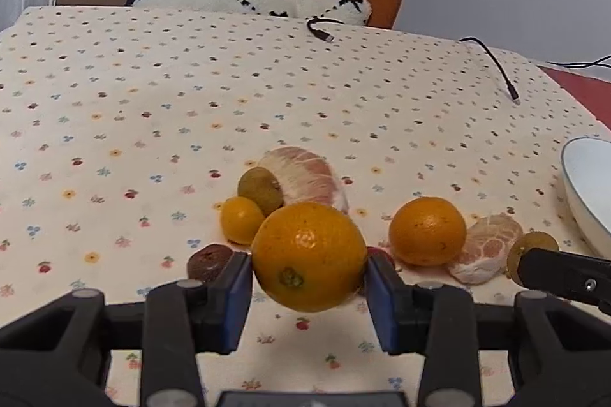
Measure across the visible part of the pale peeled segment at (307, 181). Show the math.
Actual span ≈ 3.5 cm
Edge pixels: (284, 198), (329, 166)
Span in pixels = √((329 − 284)² + (198 − 166)²) = 55 px
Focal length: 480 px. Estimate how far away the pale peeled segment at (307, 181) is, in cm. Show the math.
Distance = focal length × actual span ÷ span in pixels = 480 × 3.5 ÷ 55 = 30.5 cm
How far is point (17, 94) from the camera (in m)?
0.318
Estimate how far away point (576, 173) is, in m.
0.371
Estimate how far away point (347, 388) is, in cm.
19.4
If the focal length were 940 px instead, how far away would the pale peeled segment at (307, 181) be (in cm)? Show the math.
Distance = focal length × actual span ÷ span in pixels = 940 × 3.5 ÷ 55 = 59.8 cm
